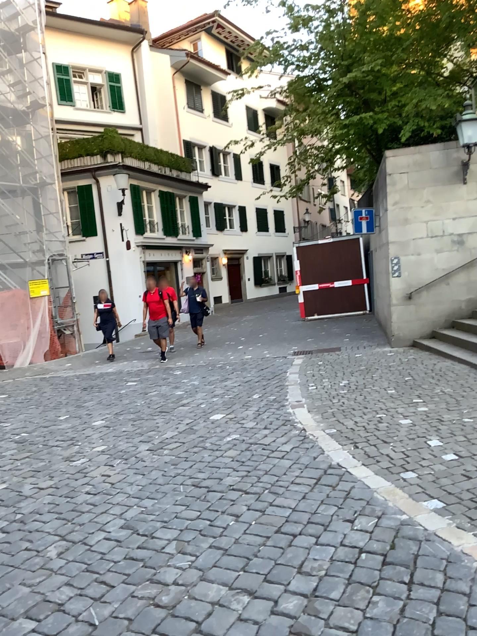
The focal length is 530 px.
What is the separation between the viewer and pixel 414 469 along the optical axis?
364 cm

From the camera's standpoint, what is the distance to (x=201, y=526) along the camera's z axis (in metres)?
3.08

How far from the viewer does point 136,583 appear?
2549 mm

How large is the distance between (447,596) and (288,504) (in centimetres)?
119

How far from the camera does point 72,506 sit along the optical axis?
352 cm

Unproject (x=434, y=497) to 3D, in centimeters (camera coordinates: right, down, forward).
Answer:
(120, 113, 320)

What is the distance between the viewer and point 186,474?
3.96 m

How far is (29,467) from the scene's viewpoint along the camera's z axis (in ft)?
14.4

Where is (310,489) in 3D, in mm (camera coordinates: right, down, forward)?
(485, 1183, 3504)

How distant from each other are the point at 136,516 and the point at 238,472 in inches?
35.9

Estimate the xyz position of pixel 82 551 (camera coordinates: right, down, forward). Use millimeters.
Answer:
(-854, 1322, 2904)

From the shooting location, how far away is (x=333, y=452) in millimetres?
4188

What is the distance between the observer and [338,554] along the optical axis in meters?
2.65

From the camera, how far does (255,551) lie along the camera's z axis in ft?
9.01
